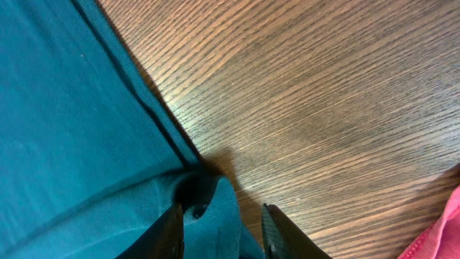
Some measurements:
Left of the end effector or right of it, where's the blue cloth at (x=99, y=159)?
[A] left
[B] right

[A]

how far is the blue cloth in front of gripper along the direction its pointing
[A] 24.6 centimeters
[B] 5.1 centimeters
[C] 14.6 centimeters
[D] 8.7 centimeters

[D]

